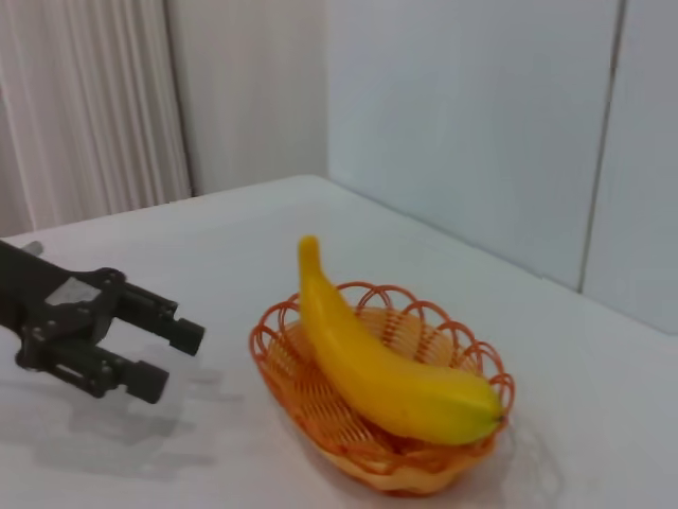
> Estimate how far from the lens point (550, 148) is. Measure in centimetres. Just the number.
54.8
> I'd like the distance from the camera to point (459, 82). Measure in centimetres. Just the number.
59.8
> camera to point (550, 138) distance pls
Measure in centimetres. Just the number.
54.4
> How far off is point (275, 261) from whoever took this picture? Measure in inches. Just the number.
24.1
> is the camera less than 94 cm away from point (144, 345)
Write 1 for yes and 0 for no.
1
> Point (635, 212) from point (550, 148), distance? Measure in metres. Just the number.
0.094
